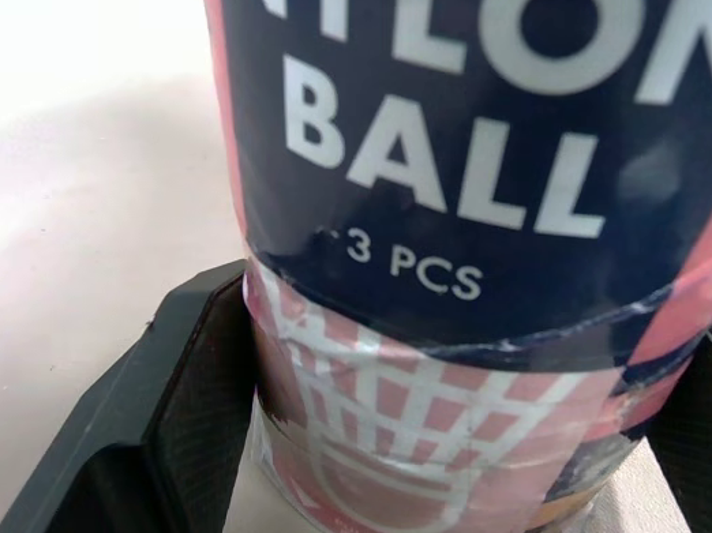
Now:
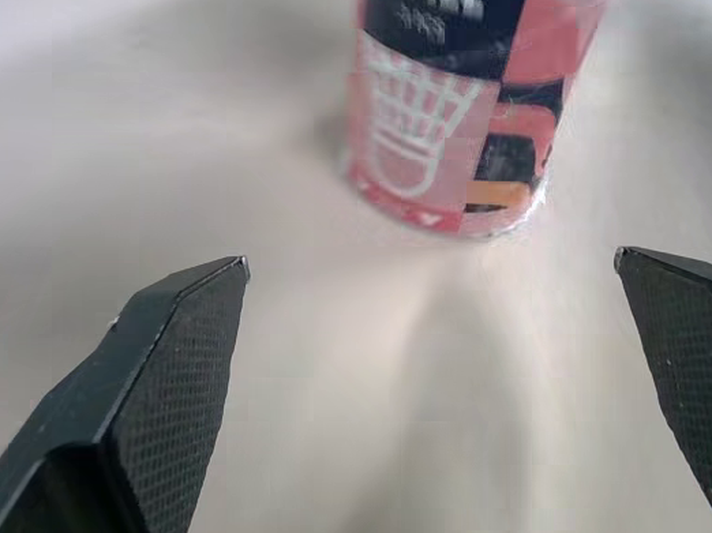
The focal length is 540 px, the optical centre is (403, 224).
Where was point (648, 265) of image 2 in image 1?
on the gripper
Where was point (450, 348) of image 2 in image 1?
out of view
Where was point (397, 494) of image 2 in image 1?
out of view
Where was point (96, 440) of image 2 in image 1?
on the gripper
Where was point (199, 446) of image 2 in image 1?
on the gripper
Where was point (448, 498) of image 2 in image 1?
out of view
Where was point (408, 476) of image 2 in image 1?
out of view
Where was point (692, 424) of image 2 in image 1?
on the gripper
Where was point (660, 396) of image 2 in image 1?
on the gripper
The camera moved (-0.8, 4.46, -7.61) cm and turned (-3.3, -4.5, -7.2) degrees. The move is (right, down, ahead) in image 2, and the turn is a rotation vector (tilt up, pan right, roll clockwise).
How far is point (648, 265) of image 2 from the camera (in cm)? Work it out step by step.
Match in image 1: it moves with the camera, so can't triangulate
Depth by eye ≈ 9.3 cm
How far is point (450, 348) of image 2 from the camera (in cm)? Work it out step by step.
Match in image 1: out of view, so can't triangulate
Depth by eye ≈ 12.4 cm
